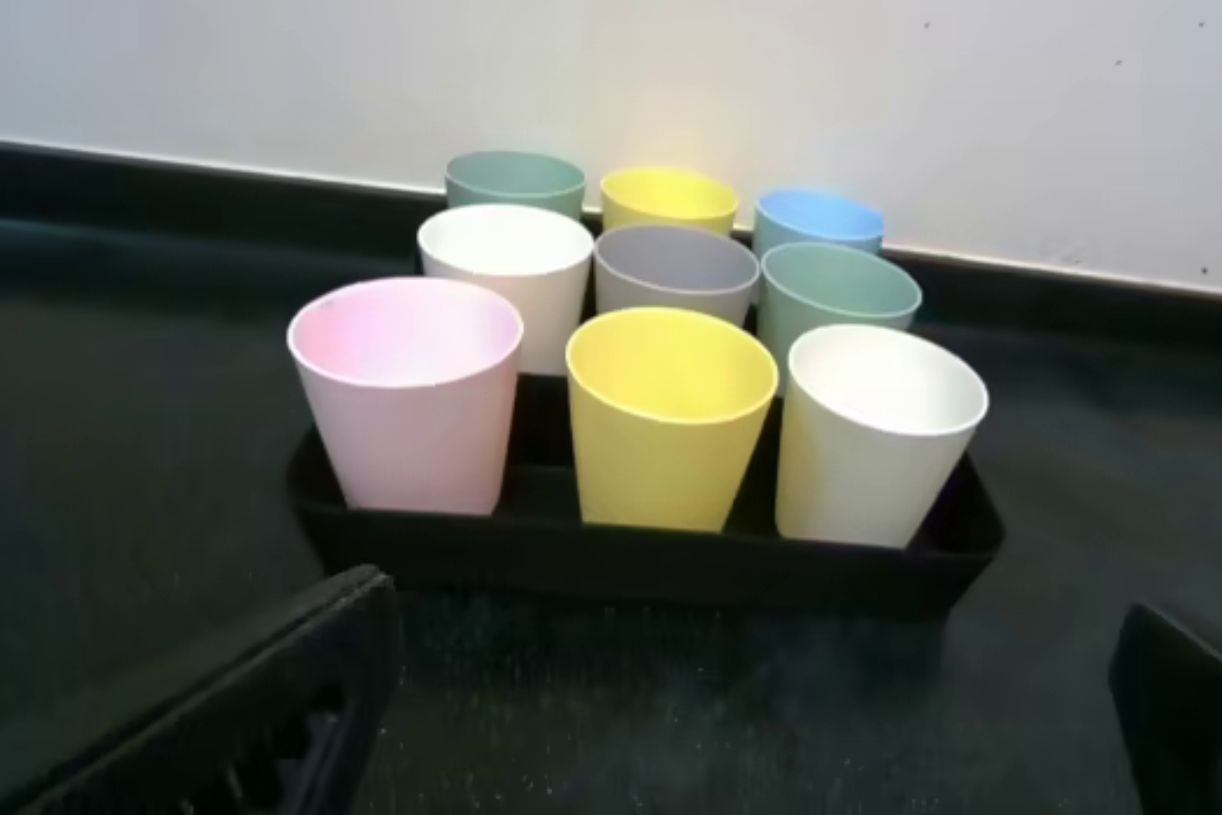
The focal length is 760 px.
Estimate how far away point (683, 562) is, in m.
0.268
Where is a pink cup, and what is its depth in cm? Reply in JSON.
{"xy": [408, 394], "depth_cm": 23.6}
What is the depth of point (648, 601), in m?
0.284
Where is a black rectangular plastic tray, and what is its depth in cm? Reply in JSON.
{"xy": [664, 567], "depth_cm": 27.0}
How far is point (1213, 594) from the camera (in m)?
0.340
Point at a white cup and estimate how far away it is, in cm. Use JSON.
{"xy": [881, 431], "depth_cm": 25.1}
